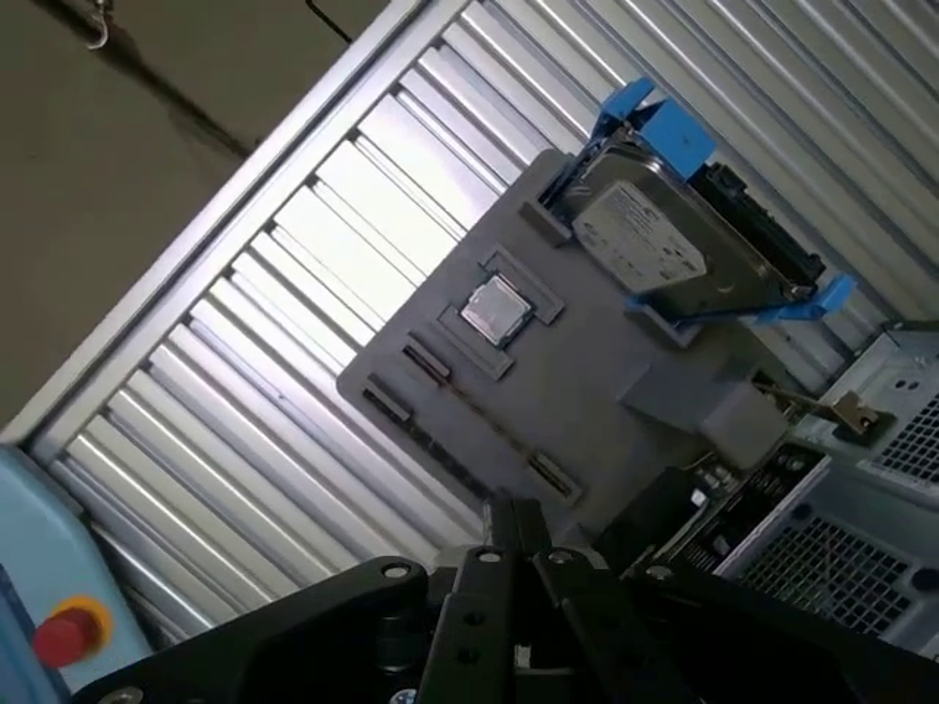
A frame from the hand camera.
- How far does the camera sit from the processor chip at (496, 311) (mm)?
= 354
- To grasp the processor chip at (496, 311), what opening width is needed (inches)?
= 1.4
